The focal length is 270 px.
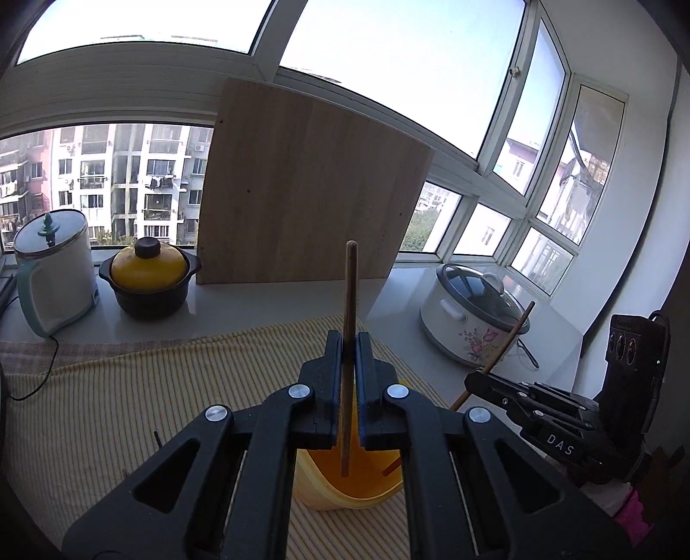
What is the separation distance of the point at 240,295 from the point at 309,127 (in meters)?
0.367

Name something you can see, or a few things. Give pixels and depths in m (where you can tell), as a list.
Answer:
- yellow-lidded pot (149, 280): 0.336 m
- striped cloth (108, 414)
- kettle (54, 267)

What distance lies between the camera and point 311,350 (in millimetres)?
451

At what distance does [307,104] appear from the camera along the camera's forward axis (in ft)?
1.406

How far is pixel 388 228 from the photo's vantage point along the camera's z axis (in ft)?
2.345

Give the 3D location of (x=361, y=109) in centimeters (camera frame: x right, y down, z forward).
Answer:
(3.8, -39.8, 56.0)

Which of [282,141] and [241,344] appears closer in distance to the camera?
[241,344]

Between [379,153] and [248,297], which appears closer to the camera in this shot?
[248,297]

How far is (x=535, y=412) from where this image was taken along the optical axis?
0.379 feet

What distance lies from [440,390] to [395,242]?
43.7cm

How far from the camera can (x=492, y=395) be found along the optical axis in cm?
16.0

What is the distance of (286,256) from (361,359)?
1.690 feet

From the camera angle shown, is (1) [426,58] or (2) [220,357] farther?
(1) [426,58]

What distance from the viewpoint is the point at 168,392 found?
10.94 inches

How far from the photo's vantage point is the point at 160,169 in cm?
42.7

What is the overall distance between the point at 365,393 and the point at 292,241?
523 millimetres

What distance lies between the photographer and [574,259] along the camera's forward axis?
45.39 inches

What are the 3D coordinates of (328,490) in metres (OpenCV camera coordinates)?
(-0.013, 0.163, 0.149)
